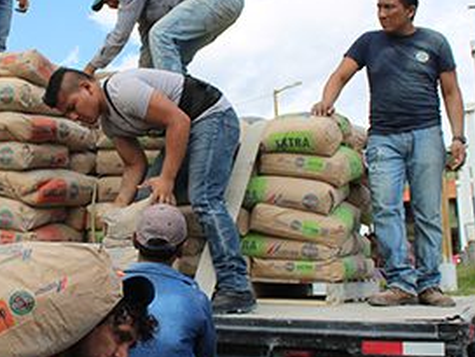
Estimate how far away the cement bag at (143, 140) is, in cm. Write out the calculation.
Endpoints: (97, 141), (162, 143)
True size ≈ 34.5 cm
Apparent size = √((162 − 97)² + (143 − 141)²) = 65 px
Focal length ≈ 890 px
Distance from the camera = focal length × true size / apparent size = 890 × 34.5 / 65 = 472.4 cm
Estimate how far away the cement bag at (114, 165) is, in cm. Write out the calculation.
Endpoints: (94, 162), (158, 162)
True size ≈ 35.6 cm
Apparent size = 158 − 94 = 64 px
Distance from the camera = focal length × true size / apparent size = 890 × 35.6 / 64 = 495.1 cm
